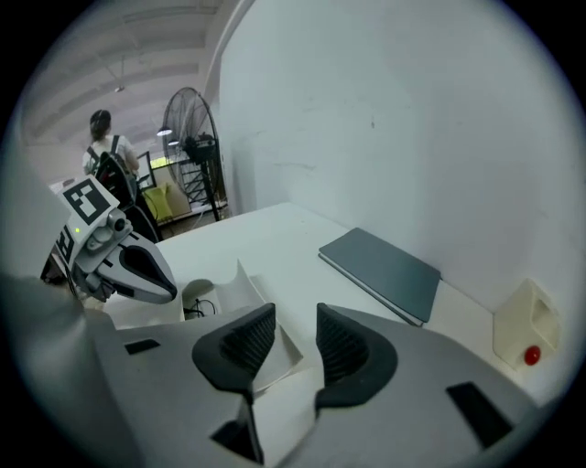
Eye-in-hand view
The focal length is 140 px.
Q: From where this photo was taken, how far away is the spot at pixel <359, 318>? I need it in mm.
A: The spot at pixel <359, 318> sits about 78 mm away.
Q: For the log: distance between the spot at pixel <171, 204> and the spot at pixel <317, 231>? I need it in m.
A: Straight line: 2.648 m.
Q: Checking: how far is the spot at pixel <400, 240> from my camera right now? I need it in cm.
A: Close to 27.2 cm.
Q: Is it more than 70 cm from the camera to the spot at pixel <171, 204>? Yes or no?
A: Yes
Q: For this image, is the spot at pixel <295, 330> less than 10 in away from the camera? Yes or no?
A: Yes
